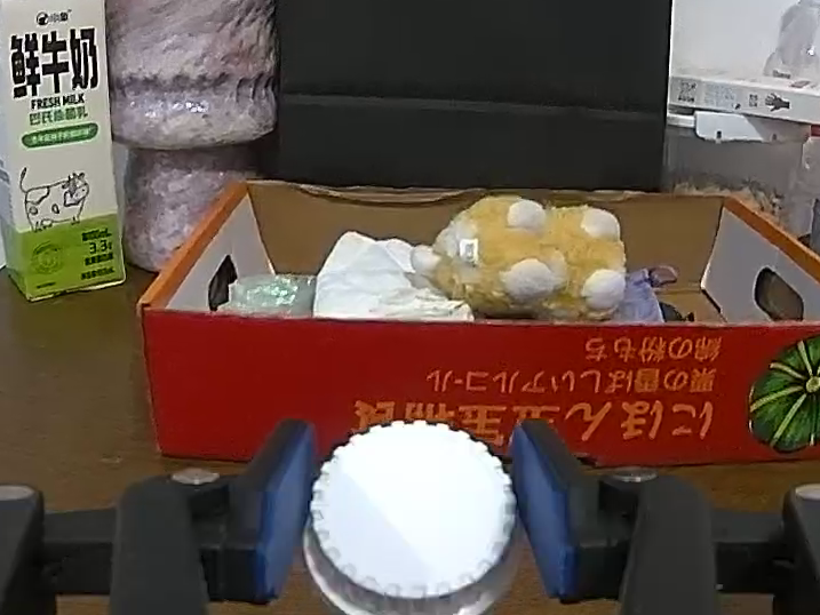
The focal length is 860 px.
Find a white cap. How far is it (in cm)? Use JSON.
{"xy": [411, 517], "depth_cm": 13.1}
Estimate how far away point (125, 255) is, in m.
0.595
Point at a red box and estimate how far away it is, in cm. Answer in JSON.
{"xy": [634, 393], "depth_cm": 34.2}
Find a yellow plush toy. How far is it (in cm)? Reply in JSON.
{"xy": [512, 258], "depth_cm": 37.3}
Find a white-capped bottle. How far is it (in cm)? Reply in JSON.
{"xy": [811, 42], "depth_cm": 61.4}
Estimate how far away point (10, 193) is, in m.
0.502
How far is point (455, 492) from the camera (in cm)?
13.5
